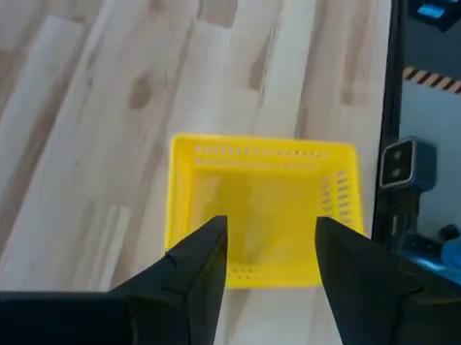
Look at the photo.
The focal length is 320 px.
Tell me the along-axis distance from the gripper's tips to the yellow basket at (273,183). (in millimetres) 187 millimetres more.
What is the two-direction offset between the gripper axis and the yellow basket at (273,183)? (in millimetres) Go 13 millimetres to the right and 54 millimetres down.
